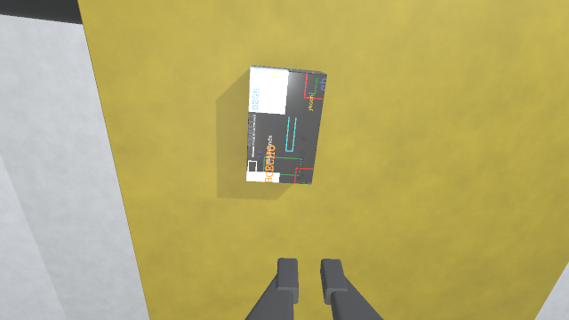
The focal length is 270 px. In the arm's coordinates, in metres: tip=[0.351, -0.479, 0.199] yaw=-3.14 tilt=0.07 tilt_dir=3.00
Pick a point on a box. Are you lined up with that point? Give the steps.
Box: at (284, 124)
Going straight down, the gripper lands at: (282, 122)
Offset right in the image ≈ 0.001 m
Offset up in the image ≈ -0.002 m
Image right, in the arm's axes = (cos(yaw), sin(yaw)) = (cos(-3.14), sin(-3.14)) = (-1.000, -0.002)
Image up, in the arm's axes = (-sin(yaw), cos(yaw)) = (0.002, -1.000)
Move = offset right * image right + offset up * image up = 0.001 * (-1.000, -0.002) + (-0.002) * (0.002, -1.000) = (-0.001, 0.002) m
Goal = tip + move = (0.351, -0.479) + (-0.001, 0.002) = (0.350, -0.477) m
Length of the move = sqrt((-0.001)^2 + 0.002^2) = 0.002 m
Lined up (within 0.02 m)? 0.002 < 0.02, so yes
